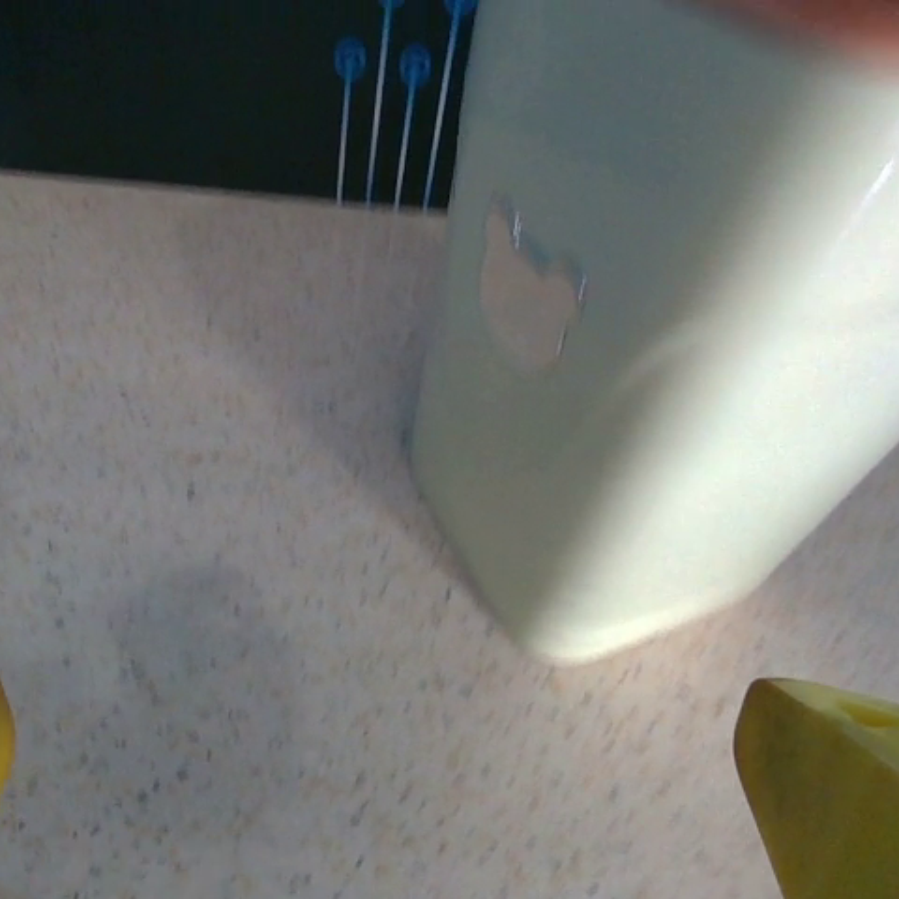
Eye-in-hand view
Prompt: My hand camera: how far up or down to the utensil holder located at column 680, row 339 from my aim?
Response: Up: 2.0 centimetres.

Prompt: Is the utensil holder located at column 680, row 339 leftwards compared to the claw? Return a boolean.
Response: False

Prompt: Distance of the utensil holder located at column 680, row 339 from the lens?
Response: 16.4 centimetres.

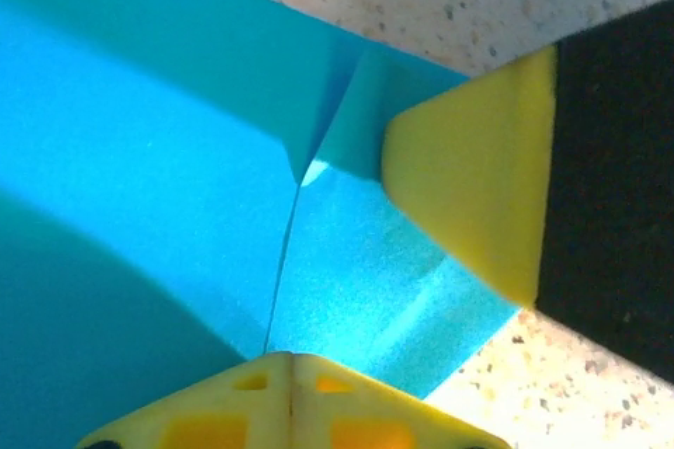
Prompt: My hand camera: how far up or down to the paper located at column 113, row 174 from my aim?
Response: Up: 3.4 centimetres.

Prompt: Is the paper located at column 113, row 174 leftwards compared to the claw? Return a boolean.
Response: True

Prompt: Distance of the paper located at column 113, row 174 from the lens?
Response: 9.0 centimetres.

